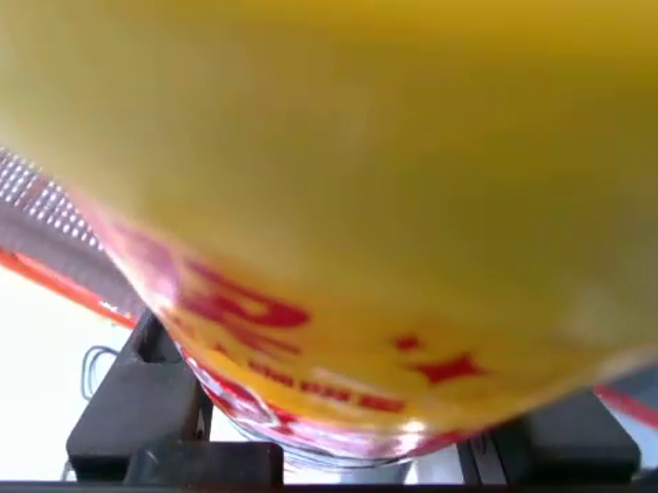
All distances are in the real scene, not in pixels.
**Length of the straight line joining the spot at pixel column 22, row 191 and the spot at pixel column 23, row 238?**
4.9 centimetres

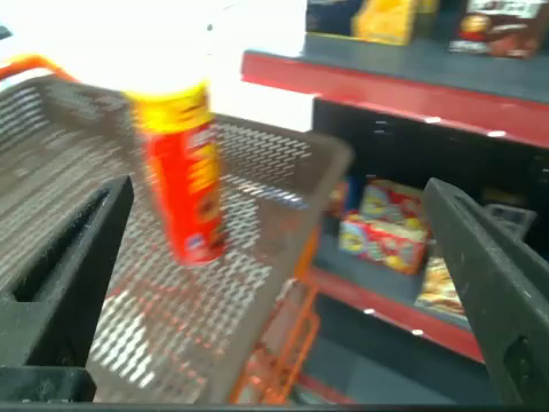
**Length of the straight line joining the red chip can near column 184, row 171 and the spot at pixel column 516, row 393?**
27.5 centimetres

